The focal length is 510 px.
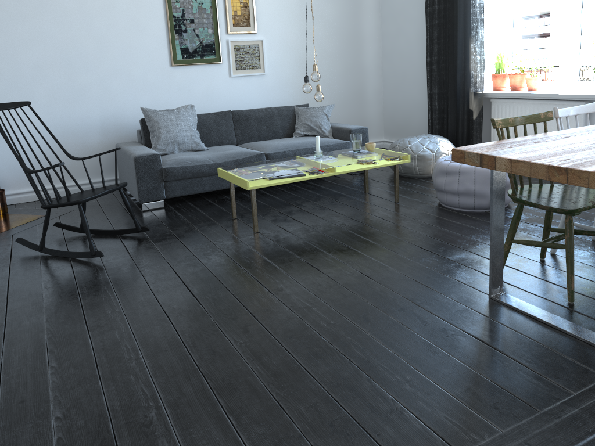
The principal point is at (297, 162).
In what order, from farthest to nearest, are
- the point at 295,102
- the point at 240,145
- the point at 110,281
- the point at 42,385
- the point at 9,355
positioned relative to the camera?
the point at 295,102 → the point at 240,145 → the point at 110,281 → the point at 9,355 → the point at 42,385

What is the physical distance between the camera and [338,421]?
5.42 feet

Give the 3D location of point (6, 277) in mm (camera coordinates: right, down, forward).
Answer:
(-1727, 688, 3038)

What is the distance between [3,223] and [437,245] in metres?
3.44

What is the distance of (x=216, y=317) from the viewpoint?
239cm

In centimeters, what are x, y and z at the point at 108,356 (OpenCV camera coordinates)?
(-78, 80, 211)

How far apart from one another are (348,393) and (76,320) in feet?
4.60

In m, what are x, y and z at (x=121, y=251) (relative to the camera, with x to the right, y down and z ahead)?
(-1.17, 0.59, 3.39)

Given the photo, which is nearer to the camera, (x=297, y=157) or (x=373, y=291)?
(x=373, y=291)

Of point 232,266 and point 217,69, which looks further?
point 217,69

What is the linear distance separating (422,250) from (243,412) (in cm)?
169

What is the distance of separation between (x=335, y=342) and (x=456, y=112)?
389 centimetres

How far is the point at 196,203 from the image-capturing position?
14.8 ft

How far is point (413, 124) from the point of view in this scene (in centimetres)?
628

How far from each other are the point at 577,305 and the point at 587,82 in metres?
3.15

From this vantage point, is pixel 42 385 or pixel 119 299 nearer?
pixel 42 385

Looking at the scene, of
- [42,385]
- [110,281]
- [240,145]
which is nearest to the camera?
[42,385]

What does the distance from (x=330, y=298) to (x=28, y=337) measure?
1.40 metres

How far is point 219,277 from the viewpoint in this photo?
112 inches

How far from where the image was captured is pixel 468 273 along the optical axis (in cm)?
272

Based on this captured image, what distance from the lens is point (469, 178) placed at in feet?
12.3

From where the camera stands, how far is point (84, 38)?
4.99 meters

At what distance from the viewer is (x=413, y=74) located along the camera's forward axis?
6.15 m
